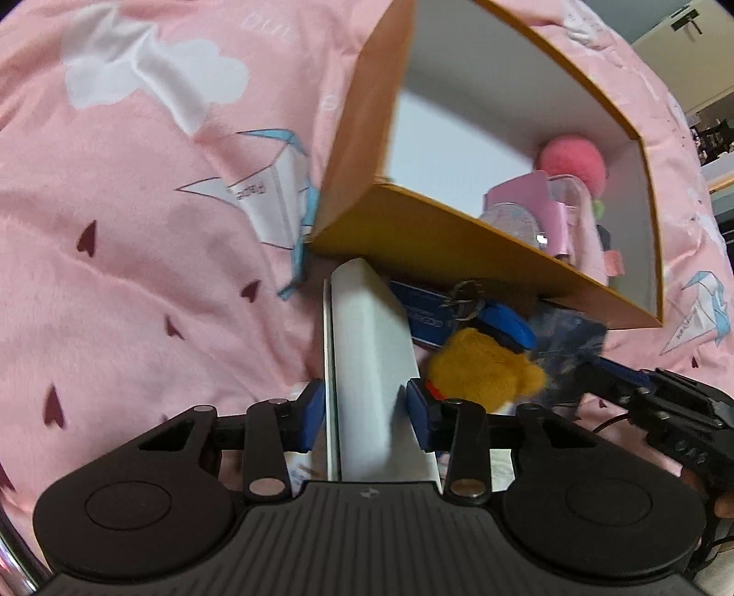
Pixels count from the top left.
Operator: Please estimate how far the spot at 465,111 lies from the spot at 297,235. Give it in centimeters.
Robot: 22.7 cm
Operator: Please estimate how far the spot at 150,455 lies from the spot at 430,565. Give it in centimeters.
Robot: 6.2 cm
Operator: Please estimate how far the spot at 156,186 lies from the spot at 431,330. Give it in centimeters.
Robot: 19.2 cm
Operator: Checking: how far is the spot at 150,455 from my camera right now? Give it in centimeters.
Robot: 6.0 cm
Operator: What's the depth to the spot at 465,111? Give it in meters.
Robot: 0.296 m
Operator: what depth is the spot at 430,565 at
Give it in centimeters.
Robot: 4.0 cm
